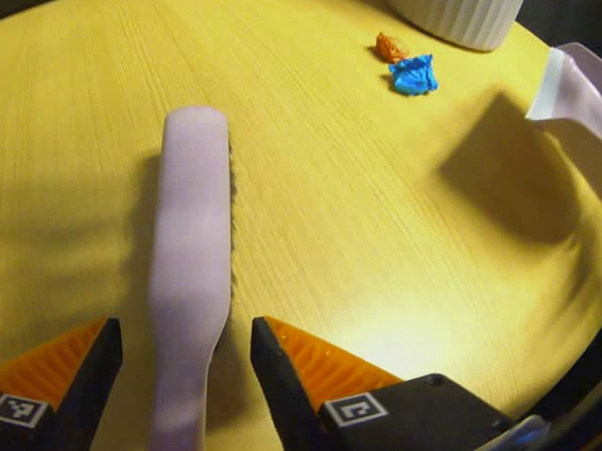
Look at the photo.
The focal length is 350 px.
- viewer distance to pixel (29, 175): 17.6 cm
- pixel (367, 318) distance from lens: 18.6 cm
- pixel (413, 264) depth estimate: 20.5 cm
